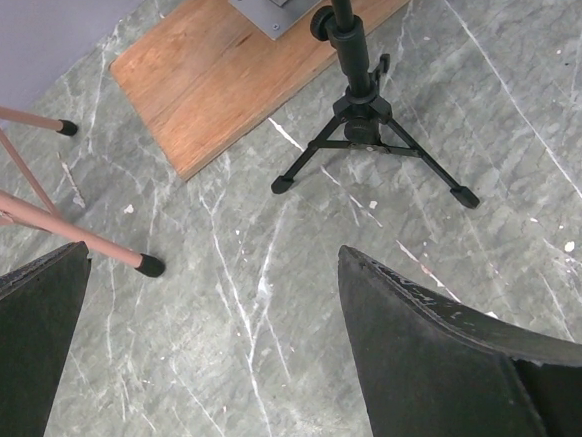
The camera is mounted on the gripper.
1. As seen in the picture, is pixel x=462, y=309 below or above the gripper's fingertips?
Below
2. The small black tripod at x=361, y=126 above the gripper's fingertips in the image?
Yes
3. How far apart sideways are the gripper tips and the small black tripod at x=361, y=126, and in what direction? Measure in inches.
Right: 4.1 inches
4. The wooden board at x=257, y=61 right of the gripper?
Yes
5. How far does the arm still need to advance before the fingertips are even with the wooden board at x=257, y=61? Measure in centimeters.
Approximately 33.8 centimeters
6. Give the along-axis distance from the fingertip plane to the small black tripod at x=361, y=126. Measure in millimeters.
Approximately 170 millimeters
